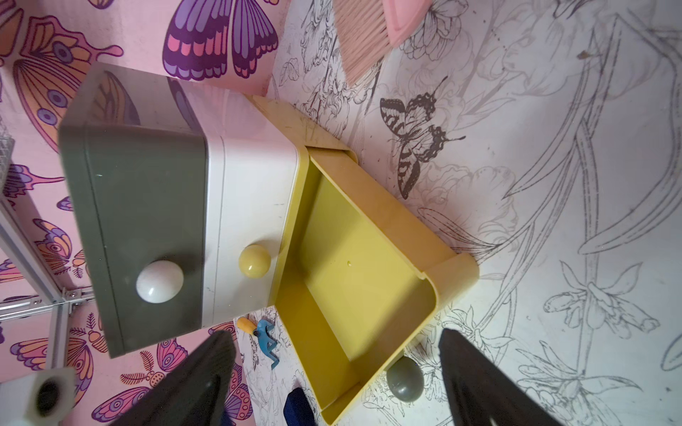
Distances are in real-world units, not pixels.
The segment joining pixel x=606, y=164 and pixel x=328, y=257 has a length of 242 millimeters.
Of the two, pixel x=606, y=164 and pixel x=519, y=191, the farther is pixel x=519, y=191.
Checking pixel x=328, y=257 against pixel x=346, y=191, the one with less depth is pixel x=346, y=191.
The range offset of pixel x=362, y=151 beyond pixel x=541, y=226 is 111 millimeters.
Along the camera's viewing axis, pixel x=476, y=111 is 165 millimeters out.
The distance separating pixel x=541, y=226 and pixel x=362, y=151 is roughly 159 millimeters.
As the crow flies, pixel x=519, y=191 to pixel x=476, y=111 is 57 millimeters.
